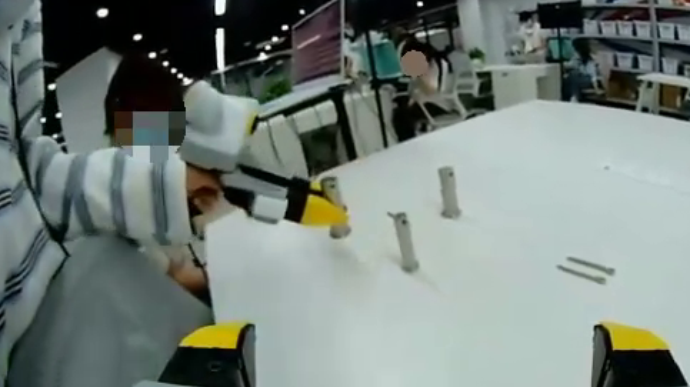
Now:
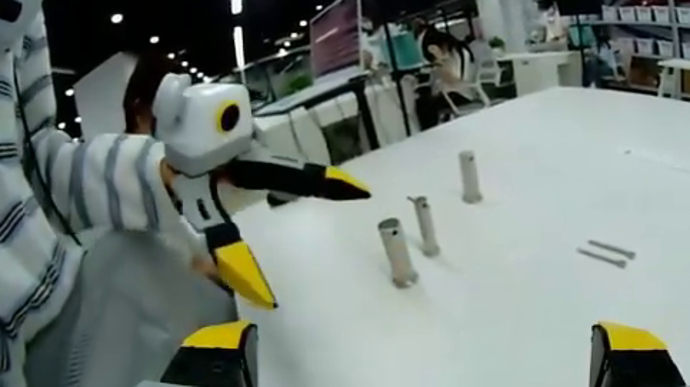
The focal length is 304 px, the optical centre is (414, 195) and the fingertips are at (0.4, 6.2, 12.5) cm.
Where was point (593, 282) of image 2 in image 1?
[573, 298]
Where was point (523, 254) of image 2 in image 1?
[503, 271]
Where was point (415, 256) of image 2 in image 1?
[394, 270]
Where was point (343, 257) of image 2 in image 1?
[322, 270]
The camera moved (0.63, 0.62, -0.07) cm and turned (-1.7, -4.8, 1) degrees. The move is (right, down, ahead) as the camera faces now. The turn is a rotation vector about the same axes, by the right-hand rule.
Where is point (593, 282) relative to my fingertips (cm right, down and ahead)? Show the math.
In image 1: (573, 298)
Lens distortion: too large to triangulate
Estimated depth ≈ 22.0 cm
Right of the camera ≈ 15.3 cm
Down from the camera ≈ 7.5 cm
From the fingertips = (right, down, depth) - fingertips = (15.3, 7.5, 22.0) - (0.4, 6.2, 12.5) = (14.9, 1.3, 9.5) cm
Is that point where the fingertips would close? no
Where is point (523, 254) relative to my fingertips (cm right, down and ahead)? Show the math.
In image 1: (503, 271)
Lens distortion: small
Without the rotation = (503, 271) rotated by (1.7, 4.8, -1) degrees = (532, 262)
Shift in x = 532 - 523 = 9 px, too small to triangulate
Estimated depth ≈ 27.6 cm
Right of the camera ≈ 10.5 cm
Down from the camera ≈ 5.8 cm
From the fingertips = (right, down, depth) - fingertips = (10.5, 5.8, 27.6) - (0.4, 6.2, 12.5) = (10.1, -0.4, 15.1) cm
Is that point where the fingertips would close? no
